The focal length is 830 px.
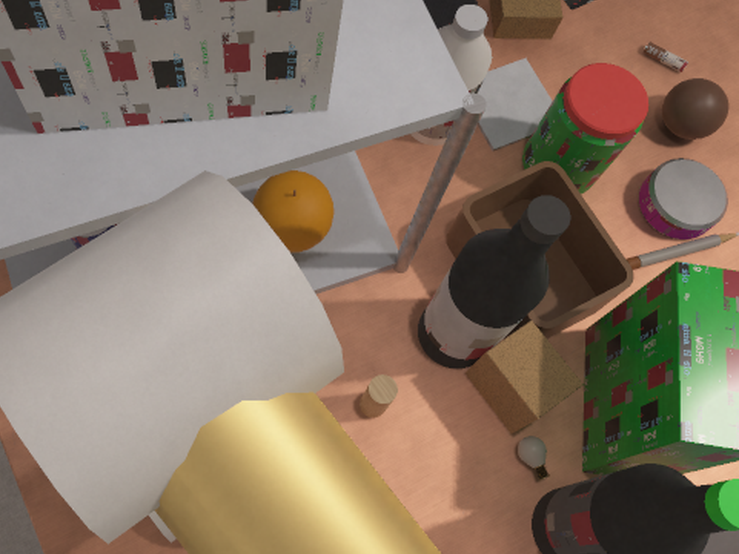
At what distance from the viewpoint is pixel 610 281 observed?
85.7 centimetres

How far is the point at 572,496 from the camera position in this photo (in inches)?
28.51

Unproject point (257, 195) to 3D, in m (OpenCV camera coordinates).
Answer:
(-0.111, -0.080, 0.811)

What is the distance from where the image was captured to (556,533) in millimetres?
744

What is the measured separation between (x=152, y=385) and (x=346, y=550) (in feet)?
0.305

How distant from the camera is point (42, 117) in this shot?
51.2 cm

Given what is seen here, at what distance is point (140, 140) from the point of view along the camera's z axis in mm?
538

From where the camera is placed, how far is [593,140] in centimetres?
81.5

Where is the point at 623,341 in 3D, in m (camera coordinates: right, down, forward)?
(0.230, 0.058, 0.780)

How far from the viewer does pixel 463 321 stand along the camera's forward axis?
2.371 ft

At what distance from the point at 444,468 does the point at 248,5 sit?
0.520m

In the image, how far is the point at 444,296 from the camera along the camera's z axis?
2.412 feet

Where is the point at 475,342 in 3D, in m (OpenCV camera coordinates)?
(0.094, 0.059, 0.758)

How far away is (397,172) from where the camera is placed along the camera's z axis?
36.19 inches
